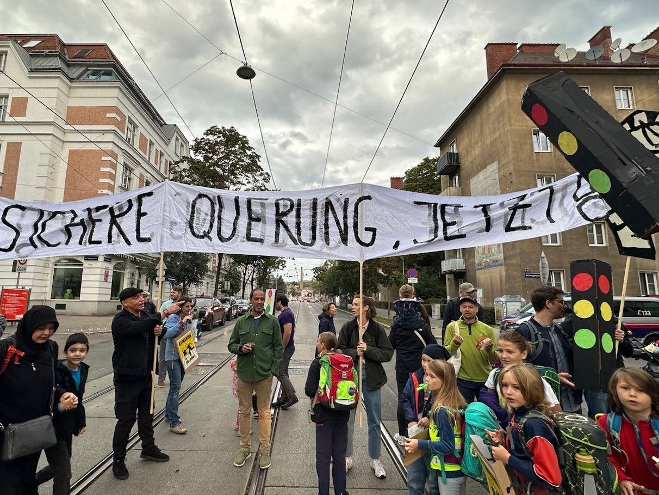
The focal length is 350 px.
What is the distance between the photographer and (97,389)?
6417 mm

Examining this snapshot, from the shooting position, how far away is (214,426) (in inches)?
195

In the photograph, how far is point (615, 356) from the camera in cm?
334

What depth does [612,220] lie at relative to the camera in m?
4.00

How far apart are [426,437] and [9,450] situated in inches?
115

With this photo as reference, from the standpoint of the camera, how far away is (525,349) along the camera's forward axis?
10.1 feet

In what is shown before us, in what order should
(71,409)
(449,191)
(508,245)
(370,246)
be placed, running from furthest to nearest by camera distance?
(449,191) → (508,245) → (370,246) → (71,409)

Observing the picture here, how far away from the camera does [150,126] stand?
30.6 meters

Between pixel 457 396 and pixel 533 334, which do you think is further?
pixel 533 334

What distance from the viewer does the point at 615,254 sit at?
23880mm

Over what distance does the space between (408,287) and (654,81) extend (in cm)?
3107

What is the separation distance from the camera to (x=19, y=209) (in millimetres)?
4298

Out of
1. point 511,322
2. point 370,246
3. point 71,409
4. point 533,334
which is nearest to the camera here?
point 71,409

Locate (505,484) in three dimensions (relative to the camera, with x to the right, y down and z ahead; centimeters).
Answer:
(101, 138, 216)

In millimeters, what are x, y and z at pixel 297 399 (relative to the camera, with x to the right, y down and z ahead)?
(-603, 2735, 6311)

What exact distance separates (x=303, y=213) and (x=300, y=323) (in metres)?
20.0

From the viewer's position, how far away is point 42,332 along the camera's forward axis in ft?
8.04

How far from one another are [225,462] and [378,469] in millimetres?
1699

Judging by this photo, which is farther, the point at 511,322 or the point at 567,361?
the point at 511,322

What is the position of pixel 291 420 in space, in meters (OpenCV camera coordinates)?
(-0.60, 2.65, 5.36)

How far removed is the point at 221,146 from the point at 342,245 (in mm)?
21024

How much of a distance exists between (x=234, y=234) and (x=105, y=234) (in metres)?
1.68

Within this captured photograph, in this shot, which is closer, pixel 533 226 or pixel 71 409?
pixel 71 409
